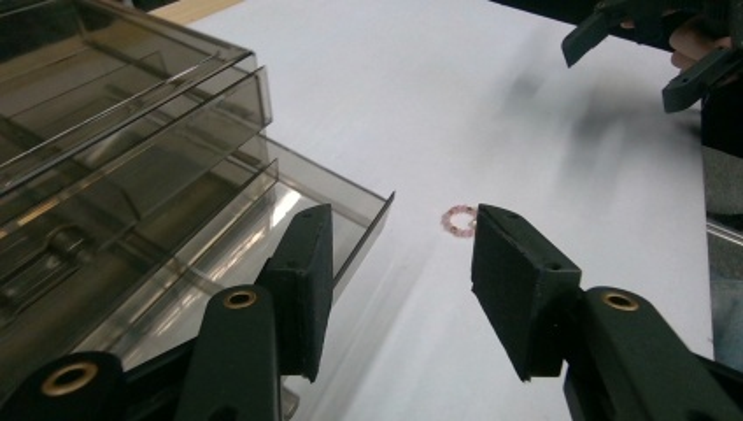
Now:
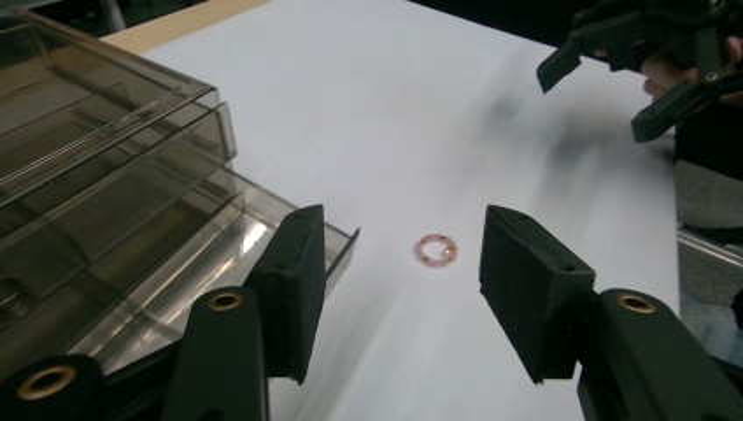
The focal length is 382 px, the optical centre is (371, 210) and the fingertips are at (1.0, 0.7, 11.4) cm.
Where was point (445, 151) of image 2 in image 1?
[469, 126]
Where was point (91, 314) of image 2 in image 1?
[145, 268]
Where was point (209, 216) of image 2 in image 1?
[240, 187]
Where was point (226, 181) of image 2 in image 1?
[259, 150]
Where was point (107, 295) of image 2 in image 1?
[156, 253]
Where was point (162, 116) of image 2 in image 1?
[197, 82]
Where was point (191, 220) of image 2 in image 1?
[226, 188]
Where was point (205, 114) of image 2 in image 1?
[244, 79]
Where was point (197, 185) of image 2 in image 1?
[232, 152]
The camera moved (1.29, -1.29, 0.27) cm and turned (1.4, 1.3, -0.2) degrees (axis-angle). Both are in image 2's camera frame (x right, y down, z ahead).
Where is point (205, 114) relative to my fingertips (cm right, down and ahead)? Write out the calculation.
Match in image 1: (244, 79)
Lens distortion: small
With the camera's turn undone = (244, 79) rotated by (-1.4, -1.3, 0.2) degrees = (236, 88)
Parallax in x = 236 - 205 = 31 px
Pixels from centre = 236 - 371 = -135 px
Depth = (focal length · move right - pixels from centre · move ahead) / parallax = (382 · 1.29 - (-135) · 0.27) / 31 = (492.78 - (-36.45)) / 31 = 529.23 / 31 = 17.1 cm
Right of the camera = (x - centre x) · depth / focal length = (205 - 371) · 17.1 / 382 = -7.4 cm
Down from the camera = (y - centre y) · depth / focal length = (114 - 210) · 17.1 / 382 = -4.3 cm
Offset = (right, down, depth) - fingertips = (-7.4, -4.3, 17.1) - (1.0, 0.7, 11.4) = (-8.4, -5.0, 5.7) cm
Between the fingers? no
